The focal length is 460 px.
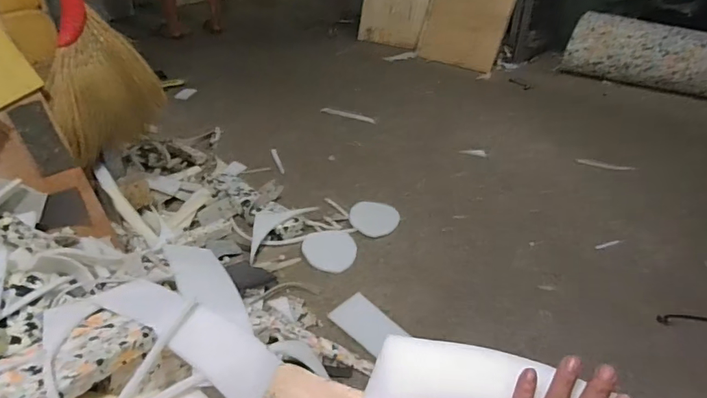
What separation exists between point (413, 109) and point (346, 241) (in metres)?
1.08

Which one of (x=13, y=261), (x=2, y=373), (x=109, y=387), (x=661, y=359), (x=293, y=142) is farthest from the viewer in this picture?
(x=293, y=142)

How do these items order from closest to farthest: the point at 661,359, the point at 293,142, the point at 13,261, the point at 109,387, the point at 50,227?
1. the point at 109,387
2. the point at 13,261
3. the point at 50,227
4. the point at 661,359
5. the point at 293,142

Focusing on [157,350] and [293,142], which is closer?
[157,350]

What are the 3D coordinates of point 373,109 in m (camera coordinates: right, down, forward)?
(0.097, -0.440, 2.235)

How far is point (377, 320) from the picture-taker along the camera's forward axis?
3.476 ft

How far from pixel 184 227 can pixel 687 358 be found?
1370 mm

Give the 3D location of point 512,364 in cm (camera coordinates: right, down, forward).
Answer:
(14.4, 15.0, 41.4)

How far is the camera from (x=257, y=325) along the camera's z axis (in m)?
0.93

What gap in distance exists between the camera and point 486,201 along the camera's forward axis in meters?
1.50

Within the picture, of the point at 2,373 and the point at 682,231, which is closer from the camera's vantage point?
the point at 2,373

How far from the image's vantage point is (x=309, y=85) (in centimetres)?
255.0

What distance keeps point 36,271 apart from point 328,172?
99.4cm

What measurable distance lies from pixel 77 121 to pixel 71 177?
0.14 m

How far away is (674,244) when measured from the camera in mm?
1399

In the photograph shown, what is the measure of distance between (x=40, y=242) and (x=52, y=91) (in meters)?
0.36

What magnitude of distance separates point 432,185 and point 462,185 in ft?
0.35

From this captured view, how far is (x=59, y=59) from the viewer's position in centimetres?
105.0

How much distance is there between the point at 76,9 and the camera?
3.423 feet

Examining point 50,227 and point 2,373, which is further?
point 50,227

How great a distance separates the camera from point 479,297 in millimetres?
1160

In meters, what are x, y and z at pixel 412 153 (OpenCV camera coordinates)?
(0.235, -0.178, 1.806)

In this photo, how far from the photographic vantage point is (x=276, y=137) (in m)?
1.93
